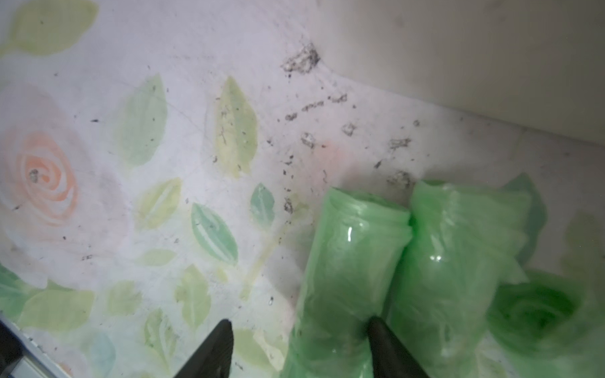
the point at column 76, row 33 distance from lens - 4.5 inches
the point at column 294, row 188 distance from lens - 4.5 inches
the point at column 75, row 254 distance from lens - 5.2 inches
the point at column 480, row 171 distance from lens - 4.1 inches
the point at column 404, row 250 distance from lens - 3.5 inches
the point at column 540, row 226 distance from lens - 4.1 inches
